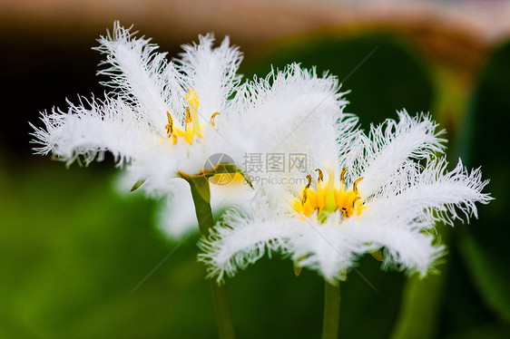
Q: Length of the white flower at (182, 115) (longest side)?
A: 0.021 m or so.
